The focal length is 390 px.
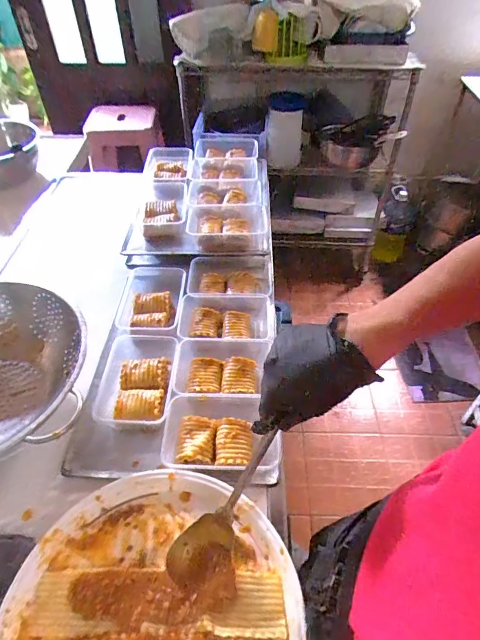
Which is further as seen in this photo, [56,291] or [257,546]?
[56,291]

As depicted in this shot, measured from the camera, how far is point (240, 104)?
1802 mm

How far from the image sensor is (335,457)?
145.3cm

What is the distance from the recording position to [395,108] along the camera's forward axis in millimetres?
1615

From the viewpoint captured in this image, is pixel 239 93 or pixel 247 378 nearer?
pixel 247 378

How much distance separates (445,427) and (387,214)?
3.303 feet

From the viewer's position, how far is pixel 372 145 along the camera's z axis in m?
1.590

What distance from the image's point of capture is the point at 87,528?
0.537 metres

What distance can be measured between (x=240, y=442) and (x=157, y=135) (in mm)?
1644

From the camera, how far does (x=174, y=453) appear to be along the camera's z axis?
57.5 centimetres

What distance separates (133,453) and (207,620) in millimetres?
245

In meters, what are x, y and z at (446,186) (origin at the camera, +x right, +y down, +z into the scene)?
(0.927, -0.597, 1.753)

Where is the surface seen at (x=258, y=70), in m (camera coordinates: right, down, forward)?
(0.073, -1.003, 1.573)

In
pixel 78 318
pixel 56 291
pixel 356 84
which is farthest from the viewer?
pixel 356 84

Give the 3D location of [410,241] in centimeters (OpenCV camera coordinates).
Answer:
(83.9, -38.3, 191.9)

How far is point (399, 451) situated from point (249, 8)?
1.699m

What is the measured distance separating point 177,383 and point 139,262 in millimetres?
363

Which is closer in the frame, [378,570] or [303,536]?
[378,570]

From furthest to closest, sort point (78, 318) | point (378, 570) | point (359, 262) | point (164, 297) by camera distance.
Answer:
1. point (359, 262)
2. point (164, 297)
3. point (78, 318)
4. point (378, 570)

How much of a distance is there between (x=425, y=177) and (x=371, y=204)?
270 mm

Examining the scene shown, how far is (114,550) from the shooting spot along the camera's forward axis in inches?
20.51

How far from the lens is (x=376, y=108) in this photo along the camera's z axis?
1597mm

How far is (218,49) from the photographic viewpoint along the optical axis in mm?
1500
